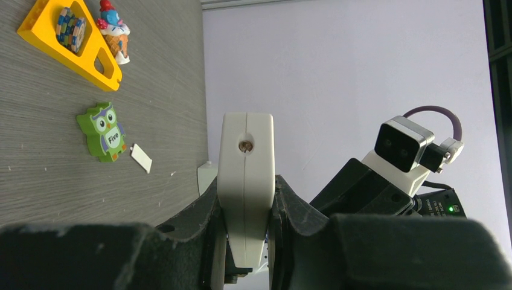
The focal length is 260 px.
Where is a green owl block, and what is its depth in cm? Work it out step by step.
Location: (100, 126)
Edges: (93, 107), (114, 160)
Size in the image = sqrt((114 - 93)**2 + (160 - 107)**2) = 57 px
Physical size ~ 7.2 cm
Distance from the camera = focal length * physical size / size in the image = 260 * 7.2 / 57 = 32.8 cm
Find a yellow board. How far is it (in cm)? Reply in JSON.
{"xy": [36, 30], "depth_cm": 24.3}
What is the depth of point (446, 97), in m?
0.831
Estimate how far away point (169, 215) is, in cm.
53.9
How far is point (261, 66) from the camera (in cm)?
88.9
